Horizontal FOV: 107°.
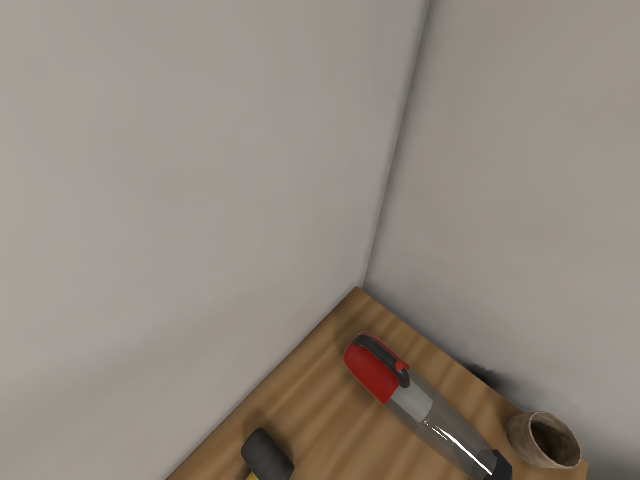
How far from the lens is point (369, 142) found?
1.258 ft

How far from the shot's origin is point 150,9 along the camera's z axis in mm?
137

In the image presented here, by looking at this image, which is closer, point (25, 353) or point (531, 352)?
point (25, 353)

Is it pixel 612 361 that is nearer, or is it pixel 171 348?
pixel 171 348

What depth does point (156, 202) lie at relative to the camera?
19.4cm

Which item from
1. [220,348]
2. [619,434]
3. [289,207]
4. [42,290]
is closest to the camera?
[42,290]

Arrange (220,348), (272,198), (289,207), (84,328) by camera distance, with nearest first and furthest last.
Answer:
(84,328), (272,198), (289,207), (220,348)

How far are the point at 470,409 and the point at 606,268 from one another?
0.41 m

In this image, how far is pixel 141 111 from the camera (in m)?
0.16

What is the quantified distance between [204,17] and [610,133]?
418mm

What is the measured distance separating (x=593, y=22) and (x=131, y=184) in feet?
1.48

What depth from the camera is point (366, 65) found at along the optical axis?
0.947 feet

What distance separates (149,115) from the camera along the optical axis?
0.530ft

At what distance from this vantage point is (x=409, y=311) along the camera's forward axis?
72.4cm

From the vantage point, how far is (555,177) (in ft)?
1.05

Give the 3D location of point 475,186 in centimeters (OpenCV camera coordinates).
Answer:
(26.0, -8.9, 39.7)

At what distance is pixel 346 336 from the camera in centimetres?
65.5

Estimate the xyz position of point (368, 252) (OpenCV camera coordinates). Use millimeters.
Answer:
(140, 36, 685)

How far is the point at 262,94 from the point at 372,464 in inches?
26.15

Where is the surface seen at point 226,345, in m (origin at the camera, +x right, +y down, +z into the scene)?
(-0.151, 0.170, 0.384)

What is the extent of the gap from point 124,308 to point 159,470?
1.430 feet

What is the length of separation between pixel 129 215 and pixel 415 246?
534 mm

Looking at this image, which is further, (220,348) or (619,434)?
(619,434)
